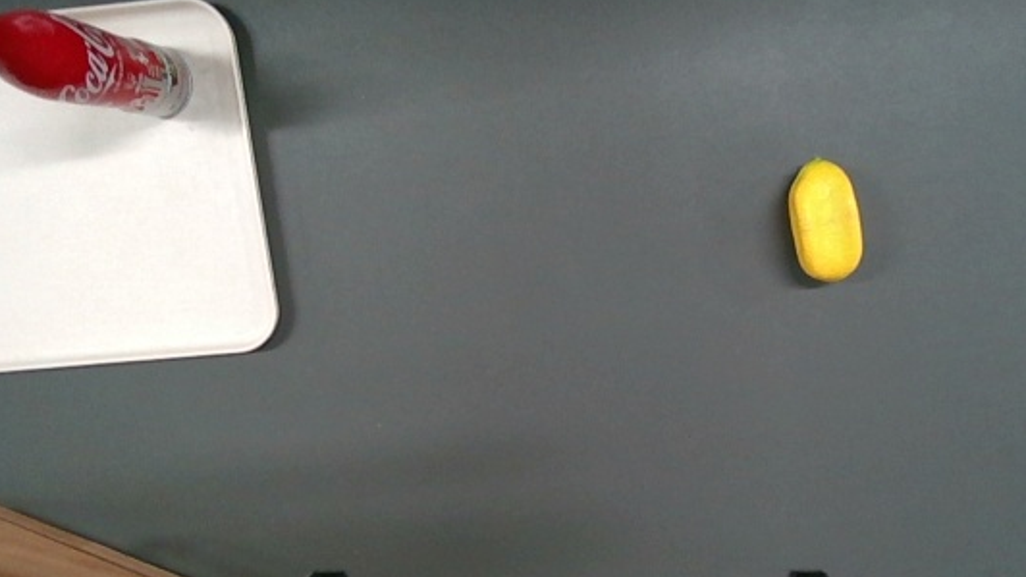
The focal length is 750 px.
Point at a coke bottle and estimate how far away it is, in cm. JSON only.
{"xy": [60, 58], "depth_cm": 42.9}
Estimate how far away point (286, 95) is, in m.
0.55
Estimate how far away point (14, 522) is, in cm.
59.5
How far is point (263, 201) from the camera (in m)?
0.57
